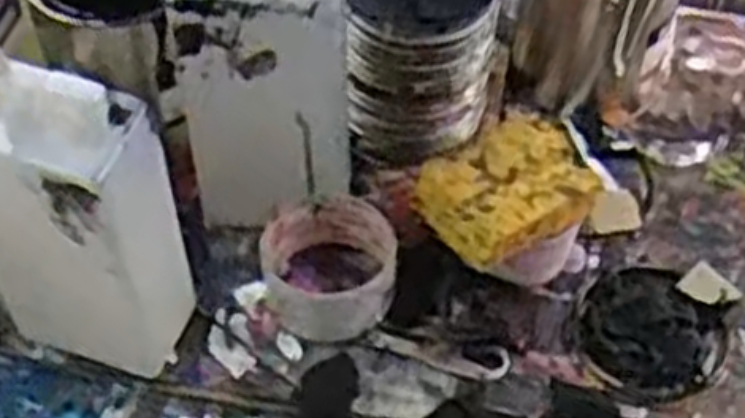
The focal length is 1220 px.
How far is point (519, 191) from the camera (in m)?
0.722
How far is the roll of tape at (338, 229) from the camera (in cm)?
76.2
